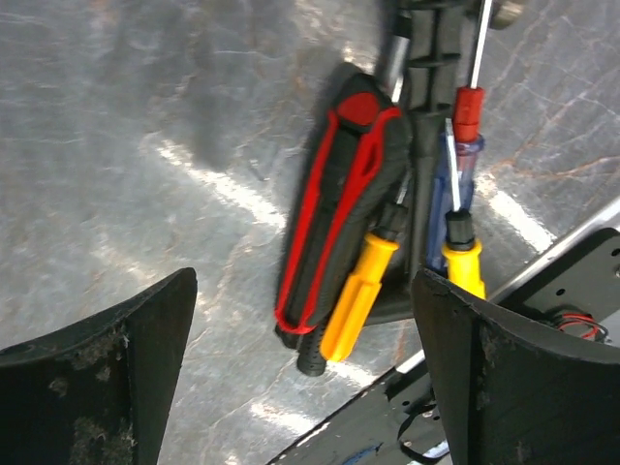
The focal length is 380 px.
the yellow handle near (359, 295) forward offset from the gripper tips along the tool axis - 2.4 cm
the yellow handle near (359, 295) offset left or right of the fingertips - 3.1 cm right
